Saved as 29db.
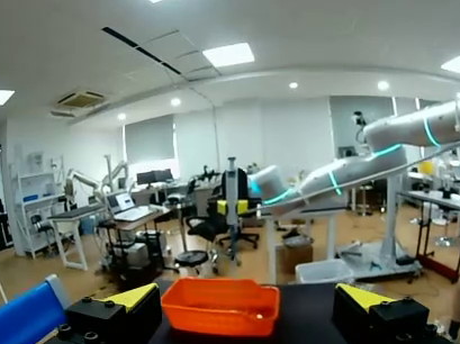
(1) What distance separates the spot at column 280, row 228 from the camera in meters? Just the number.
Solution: 3.6
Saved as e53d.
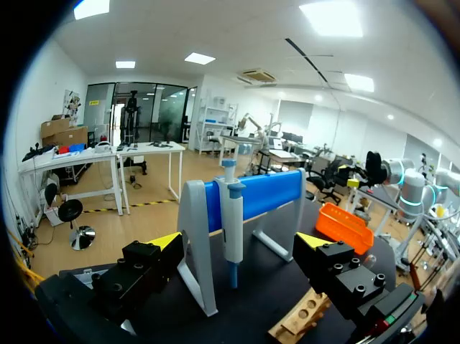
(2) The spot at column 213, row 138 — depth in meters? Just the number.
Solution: 4.3
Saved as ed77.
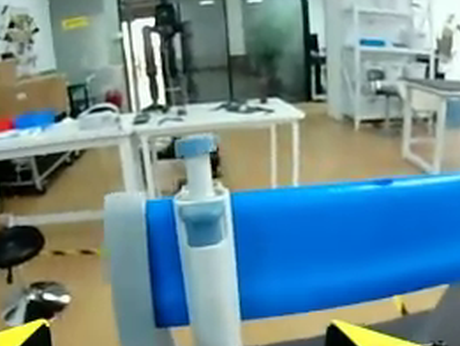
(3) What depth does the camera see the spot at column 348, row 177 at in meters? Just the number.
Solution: 2.9
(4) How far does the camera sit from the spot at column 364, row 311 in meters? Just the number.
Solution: 1.5
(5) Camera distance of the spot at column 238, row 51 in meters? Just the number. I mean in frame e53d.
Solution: 2.2
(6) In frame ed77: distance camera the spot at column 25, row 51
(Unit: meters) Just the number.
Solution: 4.1
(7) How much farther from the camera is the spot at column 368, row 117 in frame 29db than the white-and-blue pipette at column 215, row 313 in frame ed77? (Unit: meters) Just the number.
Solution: 4.6
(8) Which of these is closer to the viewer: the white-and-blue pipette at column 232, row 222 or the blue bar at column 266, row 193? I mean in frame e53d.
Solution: white-and-blue pipette
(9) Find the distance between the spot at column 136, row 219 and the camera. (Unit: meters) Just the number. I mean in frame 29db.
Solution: 2.1
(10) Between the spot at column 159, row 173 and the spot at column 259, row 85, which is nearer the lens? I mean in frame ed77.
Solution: spot at column 159, row 173
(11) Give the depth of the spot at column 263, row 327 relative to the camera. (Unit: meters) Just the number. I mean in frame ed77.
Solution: 1.5
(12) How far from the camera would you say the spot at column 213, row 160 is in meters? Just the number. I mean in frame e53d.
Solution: 4.1
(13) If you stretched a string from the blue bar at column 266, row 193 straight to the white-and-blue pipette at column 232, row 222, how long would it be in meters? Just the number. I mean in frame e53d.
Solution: 0.1
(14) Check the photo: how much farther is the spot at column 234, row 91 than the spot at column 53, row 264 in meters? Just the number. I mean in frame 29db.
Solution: 1.8
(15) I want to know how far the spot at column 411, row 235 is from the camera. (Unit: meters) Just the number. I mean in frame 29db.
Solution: 2.6
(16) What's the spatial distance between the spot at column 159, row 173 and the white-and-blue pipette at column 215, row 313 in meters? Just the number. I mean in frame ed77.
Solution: 3.1
